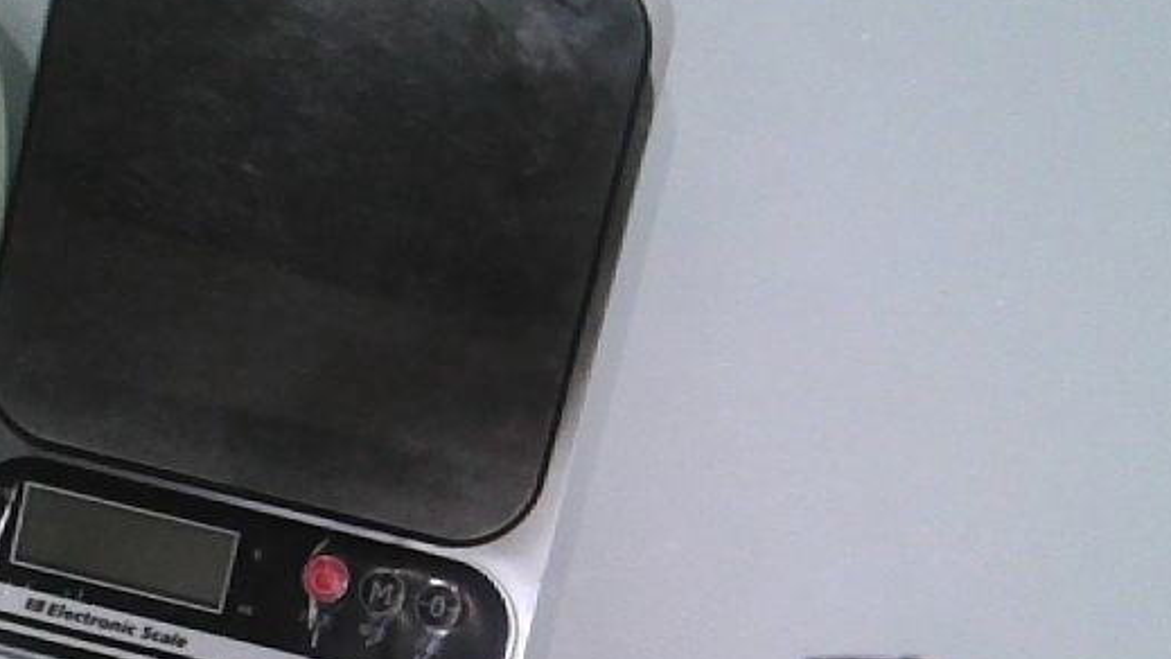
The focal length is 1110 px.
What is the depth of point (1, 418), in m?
0.264
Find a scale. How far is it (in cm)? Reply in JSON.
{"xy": [328, 168], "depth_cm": 26.0}
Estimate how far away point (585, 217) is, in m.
0.261
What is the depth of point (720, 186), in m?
0.297
